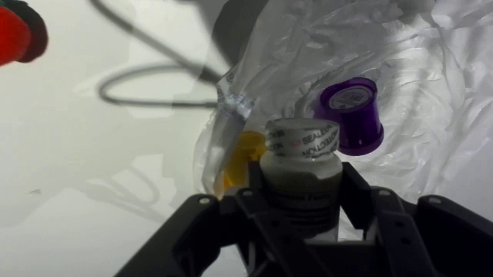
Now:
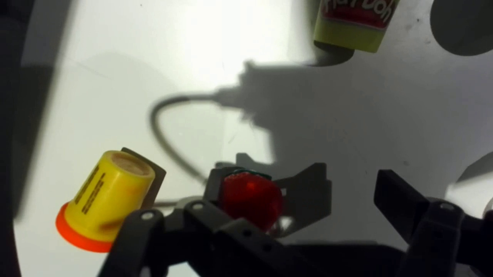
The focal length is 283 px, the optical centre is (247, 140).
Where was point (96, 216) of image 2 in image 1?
out of view
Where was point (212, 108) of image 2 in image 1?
out of view
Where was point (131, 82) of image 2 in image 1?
out of view
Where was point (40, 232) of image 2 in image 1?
out of view
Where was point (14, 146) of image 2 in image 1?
out of view
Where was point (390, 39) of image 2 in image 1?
out of view
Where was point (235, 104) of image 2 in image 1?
out of view
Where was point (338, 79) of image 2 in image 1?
out of view
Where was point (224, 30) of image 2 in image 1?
out of view
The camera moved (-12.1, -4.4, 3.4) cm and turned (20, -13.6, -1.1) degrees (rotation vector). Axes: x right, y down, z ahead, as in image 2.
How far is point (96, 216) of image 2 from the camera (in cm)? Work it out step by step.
In image 1: out of view, so can't triangulate
Estimated depth ≈ 18.1 cm
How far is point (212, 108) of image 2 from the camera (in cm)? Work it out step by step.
In image 1: out of view, so can't triangulate
Estimated depth ≈ 20.3 cm
